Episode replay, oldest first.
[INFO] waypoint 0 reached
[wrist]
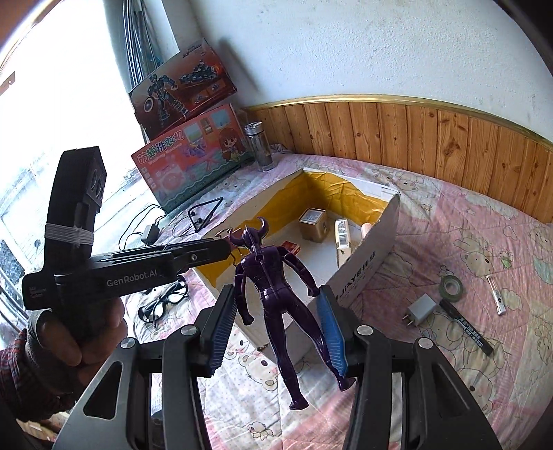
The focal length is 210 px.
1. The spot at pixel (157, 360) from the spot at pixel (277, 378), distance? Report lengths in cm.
25.2
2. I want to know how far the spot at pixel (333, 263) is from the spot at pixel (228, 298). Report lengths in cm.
28.2
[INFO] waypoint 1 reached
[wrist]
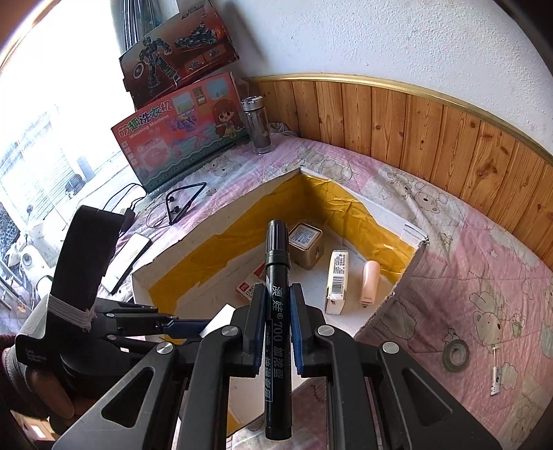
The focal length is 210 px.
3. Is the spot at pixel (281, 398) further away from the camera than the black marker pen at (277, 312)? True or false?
false
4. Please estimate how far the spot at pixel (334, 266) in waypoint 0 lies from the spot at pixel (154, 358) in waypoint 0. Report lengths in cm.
32.3
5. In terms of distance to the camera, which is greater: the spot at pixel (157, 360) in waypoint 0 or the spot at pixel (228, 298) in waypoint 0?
spot at pixel (228, 298) in waypoint 0
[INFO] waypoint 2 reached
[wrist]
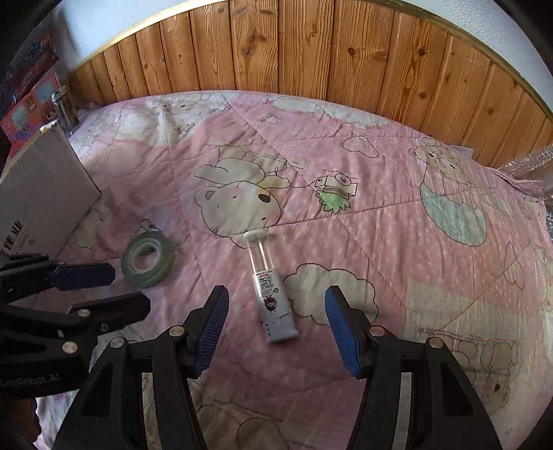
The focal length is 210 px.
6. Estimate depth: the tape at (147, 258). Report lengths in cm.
15.6
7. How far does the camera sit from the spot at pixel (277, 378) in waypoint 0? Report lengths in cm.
24.9
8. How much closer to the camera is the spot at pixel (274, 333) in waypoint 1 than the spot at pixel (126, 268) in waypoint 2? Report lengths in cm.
5.3
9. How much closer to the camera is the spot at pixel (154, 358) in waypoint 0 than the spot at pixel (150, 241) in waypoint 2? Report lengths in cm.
9.9
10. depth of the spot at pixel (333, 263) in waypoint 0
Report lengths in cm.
35.5
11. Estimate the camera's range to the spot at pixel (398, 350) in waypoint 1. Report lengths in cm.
6.1
